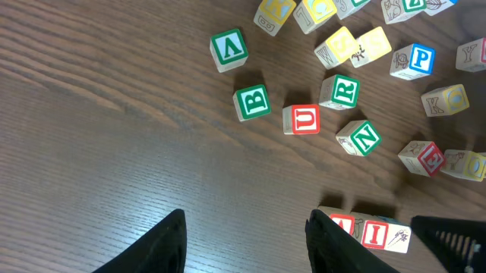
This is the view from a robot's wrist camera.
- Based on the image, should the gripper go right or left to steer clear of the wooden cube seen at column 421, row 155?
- left
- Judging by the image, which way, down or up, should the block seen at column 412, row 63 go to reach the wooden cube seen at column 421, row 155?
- down
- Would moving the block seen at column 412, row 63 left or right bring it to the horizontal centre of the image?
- left
